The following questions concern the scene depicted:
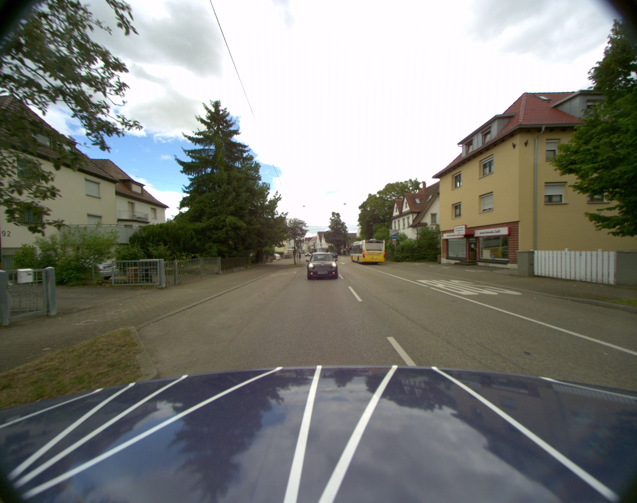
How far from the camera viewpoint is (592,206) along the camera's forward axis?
14590mm

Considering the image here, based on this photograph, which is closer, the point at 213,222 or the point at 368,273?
the point at 368,273

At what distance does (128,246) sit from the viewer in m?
16.8

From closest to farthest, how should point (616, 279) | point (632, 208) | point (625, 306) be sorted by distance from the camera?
1. point (625, 306)
2. point (632, 208)
3. point (616, 279)

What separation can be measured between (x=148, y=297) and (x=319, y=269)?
764 centimetres

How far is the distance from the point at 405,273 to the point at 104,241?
17089 mm

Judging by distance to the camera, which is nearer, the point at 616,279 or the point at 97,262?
the point at 616,279

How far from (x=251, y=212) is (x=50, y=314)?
1788 centimetres

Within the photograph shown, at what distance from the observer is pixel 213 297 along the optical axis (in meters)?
8.94

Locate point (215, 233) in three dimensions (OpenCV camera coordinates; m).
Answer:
(-8.94, -1.73, 19.29)

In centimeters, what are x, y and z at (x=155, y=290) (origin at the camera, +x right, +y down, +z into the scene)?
(-723, 159, 984)

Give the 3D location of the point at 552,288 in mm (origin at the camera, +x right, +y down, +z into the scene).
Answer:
(8948, 1329, 8600)

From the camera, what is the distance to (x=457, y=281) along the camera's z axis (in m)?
11.7

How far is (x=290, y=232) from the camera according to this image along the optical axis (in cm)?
2811

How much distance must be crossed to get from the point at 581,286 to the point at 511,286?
209cm

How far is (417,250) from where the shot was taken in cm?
2796

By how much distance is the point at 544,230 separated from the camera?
47.8ft

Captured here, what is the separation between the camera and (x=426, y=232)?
90.2 ft

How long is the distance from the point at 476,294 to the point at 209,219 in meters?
20.2

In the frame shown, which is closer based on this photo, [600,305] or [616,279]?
[600,305]

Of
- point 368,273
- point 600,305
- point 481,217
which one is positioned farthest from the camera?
point 481,217

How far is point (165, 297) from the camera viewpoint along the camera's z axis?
8895mm

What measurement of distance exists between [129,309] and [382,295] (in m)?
8.39
